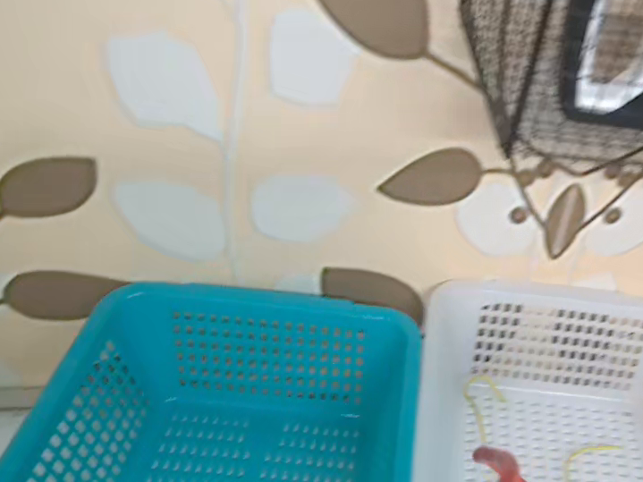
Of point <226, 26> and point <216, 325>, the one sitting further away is point <216, 325>.
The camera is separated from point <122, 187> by 49 cm.
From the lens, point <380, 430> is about 50 cm away.
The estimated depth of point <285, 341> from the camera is 53 cm.
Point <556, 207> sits 49 cm from the camera.
